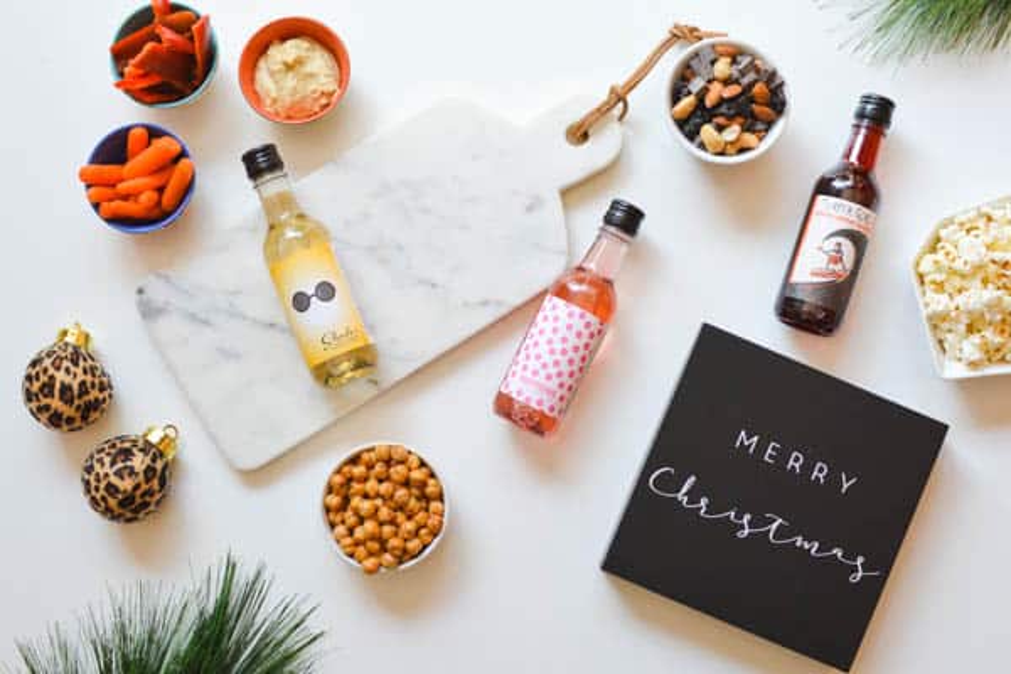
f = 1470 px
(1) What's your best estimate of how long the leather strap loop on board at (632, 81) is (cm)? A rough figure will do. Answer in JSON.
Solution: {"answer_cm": 13}
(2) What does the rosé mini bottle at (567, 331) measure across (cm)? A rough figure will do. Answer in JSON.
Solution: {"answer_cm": 5}
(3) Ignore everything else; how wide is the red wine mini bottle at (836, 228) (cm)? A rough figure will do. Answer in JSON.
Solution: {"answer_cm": 5}
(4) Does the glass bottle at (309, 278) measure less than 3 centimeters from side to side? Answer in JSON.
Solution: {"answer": false}
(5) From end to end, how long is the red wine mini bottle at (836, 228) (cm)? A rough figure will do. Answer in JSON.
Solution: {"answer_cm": 18}
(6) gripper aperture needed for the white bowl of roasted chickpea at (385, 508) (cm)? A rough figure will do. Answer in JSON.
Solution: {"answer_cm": 10}
